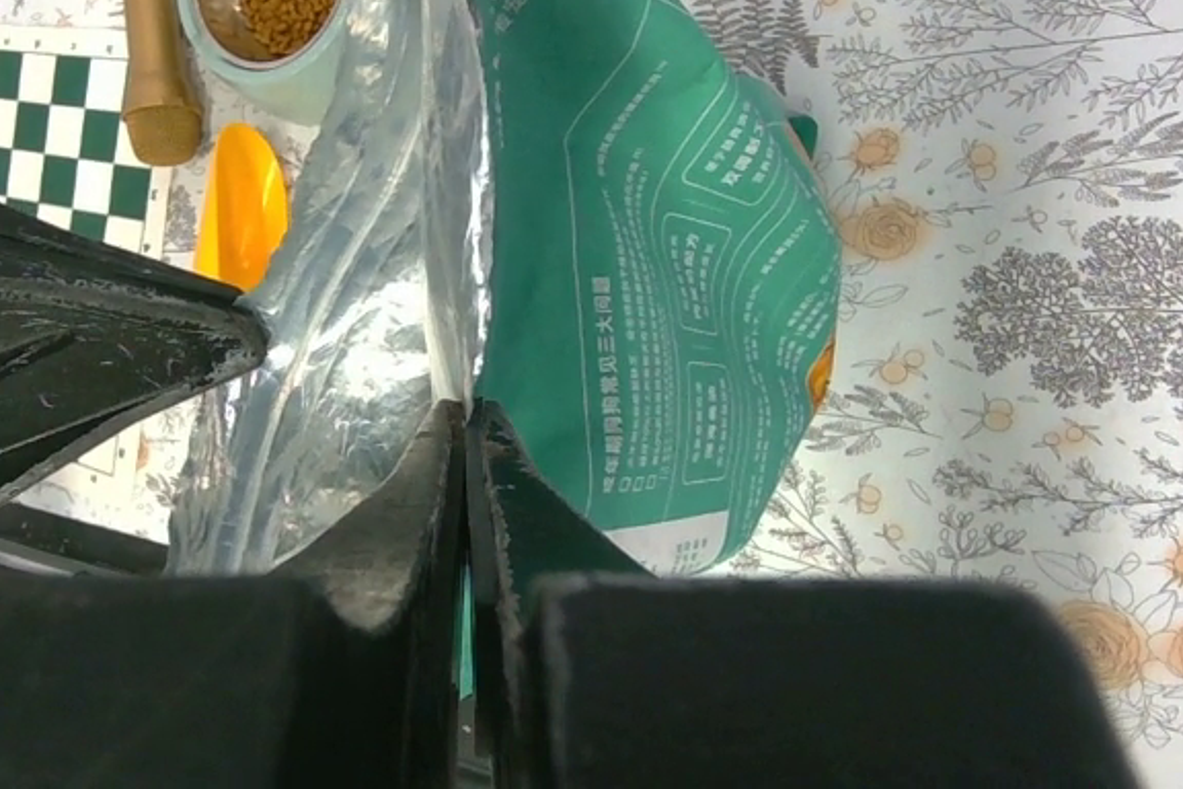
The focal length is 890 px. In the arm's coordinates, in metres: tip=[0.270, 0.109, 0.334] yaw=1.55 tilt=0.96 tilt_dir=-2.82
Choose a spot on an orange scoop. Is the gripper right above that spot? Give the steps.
Orange scoop: pixel (249, 204)
Going straight down, the gripper lands at: (760, 344)
Gap right in the image ≈ -0.295 m
Gap up in the image ≈ 0.083 m
Image right, in the arm's axes = (cos(yaw), sin(yaw)) = (cos(1.55), sin(1.55)) = (0.021, 1.000)
Image up, in the arm's axes = (-sin(yaw), cos(yaw)) = (-1.000, 0.021)
Move = gap right × image right + gap up × image up = -0.295 × (0.021, 1.000) + 0.083 × (-1.000, 0.021) = (-0.089, -0.293) m
Target = tip + move = (0.270, 0.109) + (-0.089, -0.293) = (0.181, -0.184) m
Length of the move = √((-0.089)² + (-0.293)²) = 0.306 m
Lined up (within 0.02 m)? 0.306 ≥ 0.02, so no
